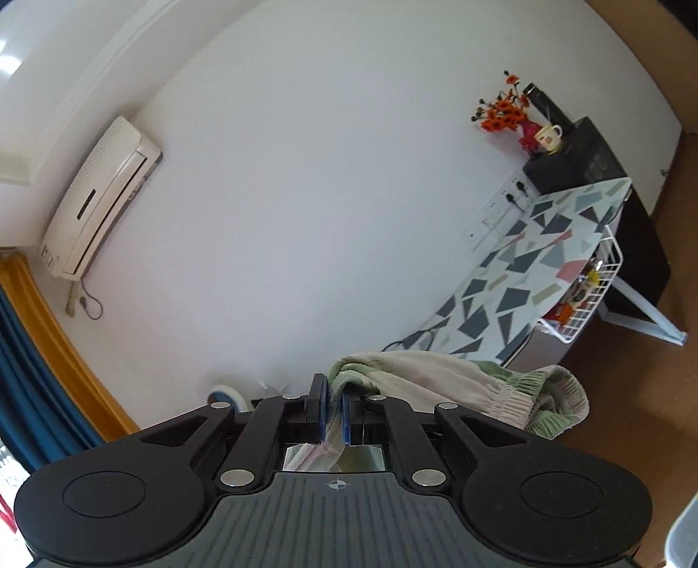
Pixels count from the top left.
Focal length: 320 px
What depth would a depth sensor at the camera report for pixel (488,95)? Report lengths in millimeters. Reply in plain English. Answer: Pixel (488,95) sits about 1179 millimeters away.
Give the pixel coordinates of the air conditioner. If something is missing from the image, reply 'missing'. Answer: (98,197)
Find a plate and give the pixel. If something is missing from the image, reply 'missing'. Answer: missing
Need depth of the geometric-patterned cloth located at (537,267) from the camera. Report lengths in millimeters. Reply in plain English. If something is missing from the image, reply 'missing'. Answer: Roughly 853 millimeters.
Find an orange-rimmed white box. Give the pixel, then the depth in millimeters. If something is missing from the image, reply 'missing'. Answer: missing
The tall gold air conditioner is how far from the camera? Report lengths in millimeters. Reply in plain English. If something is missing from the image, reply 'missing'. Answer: missing
